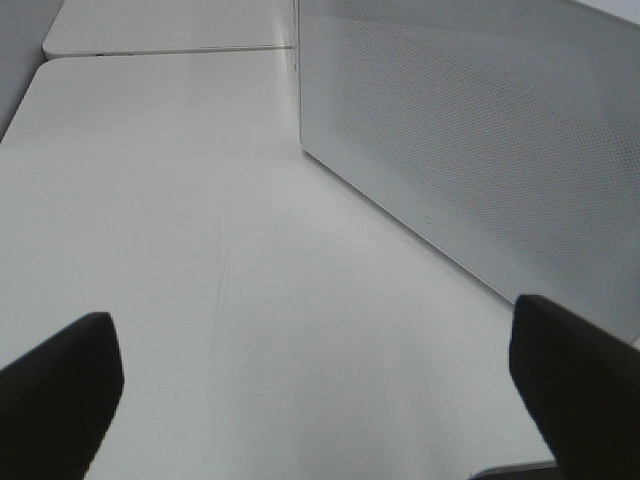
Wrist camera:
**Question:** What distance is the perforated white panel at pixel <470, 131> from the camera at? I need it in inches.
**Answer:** 13.4 in.

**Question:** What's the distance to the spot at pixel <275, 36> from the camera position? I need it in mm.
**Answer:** 690 mm.

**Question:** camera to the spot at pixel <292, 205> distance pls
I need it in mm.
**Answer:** 487 mm.

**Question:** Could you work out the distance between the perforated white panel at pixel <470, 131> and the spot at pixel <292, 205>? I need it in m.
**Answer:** 0.202 m.

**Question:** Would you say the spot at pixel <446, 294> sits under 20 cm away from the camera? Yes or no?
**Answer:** No.

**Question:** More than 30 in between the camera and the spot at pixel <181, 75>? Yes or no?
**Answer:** No.

